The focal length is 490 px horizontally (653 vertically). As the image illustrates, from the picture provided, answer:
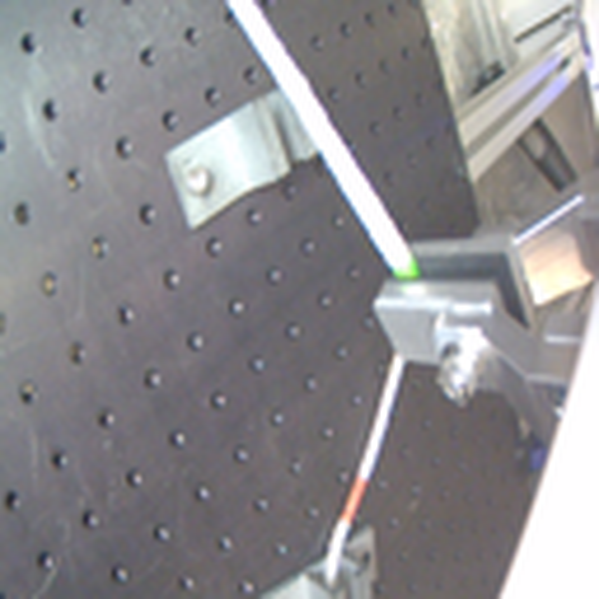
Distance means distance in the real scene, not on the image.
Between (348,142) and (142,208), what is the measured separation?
12.7 cm

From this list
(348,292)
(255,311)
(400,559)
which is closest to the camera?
(255,311)

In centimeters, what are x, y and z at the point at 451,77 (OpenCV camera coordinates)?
(16.1, -17.1, 47.1)

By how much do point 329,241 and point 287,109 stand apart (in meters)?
0.066

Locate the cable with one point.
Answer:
[329,142]

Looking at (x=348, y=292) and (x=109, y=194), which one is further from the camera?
(x=348, y=292)

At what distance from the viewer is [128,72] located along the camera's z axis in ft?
0.676

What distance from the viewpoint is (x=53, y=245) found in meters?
0.189

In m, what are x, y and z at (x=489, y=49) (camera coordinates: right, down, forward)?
(0.217, -0.210, 0.497)

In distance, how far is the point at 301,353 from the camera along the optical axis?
26.4 centimetres

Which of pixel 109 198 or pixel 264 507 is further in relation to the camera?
pixel 264 507

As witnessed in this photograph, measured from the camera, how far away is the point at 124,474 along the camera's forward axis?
0.679 ft

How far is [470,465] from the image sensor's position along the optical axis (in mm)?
362

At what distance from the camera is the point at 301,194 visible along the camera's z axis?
264mm

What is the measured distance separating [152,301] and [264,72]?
0.108 metres

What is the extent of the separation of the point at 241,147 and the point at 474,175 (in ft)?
0.767

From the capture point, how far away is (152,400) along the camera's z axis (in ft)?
0.706

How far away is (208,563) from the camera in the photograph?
232 mm
